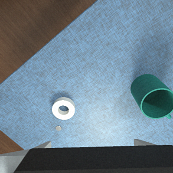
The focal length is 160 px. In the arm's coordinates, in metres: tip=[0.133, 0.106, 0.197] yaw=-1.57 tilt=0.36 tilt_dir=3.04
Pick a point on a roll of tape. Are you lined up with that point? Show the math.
Roll of tape: pixel (62, 113)
Spot straight below the gripper: (88, 61)
Gap right in the picture ≈ -0.075 m
Gap up in the picture ≈ -0.149 m
Picture right, in the arm's axes = (cos(yaw), sin(yaw)) = (cos(-1.57), sin(-1.57)) = (0.001, -1.000)
Picture up, in the arm's axes = (-sin(yaw), cos(yaw)) = (1.000, 0.001)
Move = gap right * picture right + gap up * picture up = -0.075 * (0.001, -1.000) + (-0.149) * (1.000, 0.001) = (-0.149, 0.075) m
Goal = tip + move = (0.133, 0.106) + (-0.149, 0.075) = (-0.016, 0.181) m
Distance to move = sqrt((-0.149)^2 + 0.075^2) = 0.167 m
Lined up (within 0.02 m)? 0.167 >= 0.02, so no
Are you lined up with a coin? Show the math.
Coin: pixel (58, 128)
Spot straight below the gripper: (88, 61)
Gap right in the picture ≈ -0.091 m
Gap up in the picture ≈ -0.210 m
Picture right, in the arm's axes = (cos(yaw), sin(yaw)) = (cos(-1.57), sin(-1.57)) = (0.001, -1.000)
Picture up, in the arm's axes = (-sin(yaw), cos(yaw)) = (1.000, 0.001)
Move = gap right * picture right + gap up * picture up = -0.091 * (0.001, -1.000) + (-0.210) * (1.000, 0.001) = (-0.210, 0.091) m
Goal = tip + move = (0.133, 0.106) + (-0.210, 0.091) = (-0.077, 0.197) m
Distance to move = sqrt((-0.210)^2 + 0.091^2) = 0.229 m
Lined up (within 0.02 m)? 0.229 >= 0.02, so no
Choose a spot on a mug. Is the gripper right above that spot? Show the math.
Mug: pixel (155, 99)
Spot straight below the gripper: (88, 61)
Gap right in the picture ≈ 0.178 m
Gap up in the picture ≈ -0.101 m
Picture right, in the arm's axes = (cos(yaw), sin(yaw)) = (cos(-1.57), sin(-1.57)) = (0.001, -1.000)
Picture up, in the arm's axes = (-sin(yaw), cos(yaw)) = (1.000, 0.001)
Move = gap right * picture right + gap up * picture up = 0.178 * (0.001, -1.000) + (-0.101) * (1.000, 0.001) = (-0.101, -0.178) m
Goal = tip + move = (0.133, 0.106) + (-0.101, -0.178) = (0.032, -0.072) m
Distance to move = sqrt((-0.101)^2 + (-0.178)^2) = 0.205 m
Lined up (within 0.02 m)? 0.205 >= 0.02, so no
